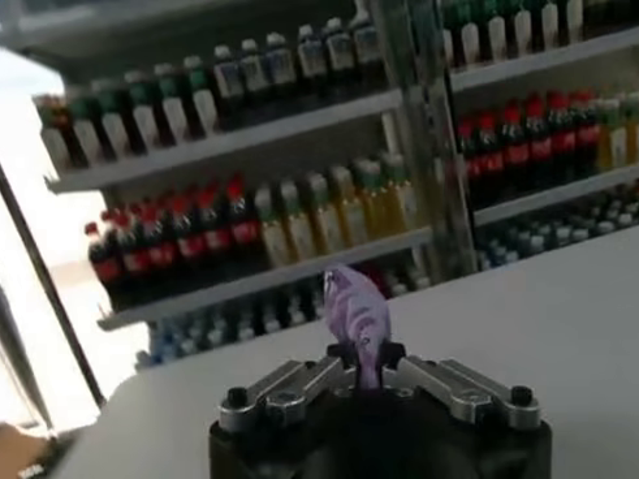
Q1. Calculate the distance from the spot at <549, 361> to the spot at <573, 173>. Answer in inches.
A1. 37.9

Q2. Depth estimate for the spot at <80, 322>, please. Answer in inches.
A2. 68.0

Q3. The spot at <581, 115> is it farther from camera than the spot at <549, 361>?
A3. Yes

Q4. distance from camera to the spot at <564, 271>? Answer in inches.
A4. 21.6

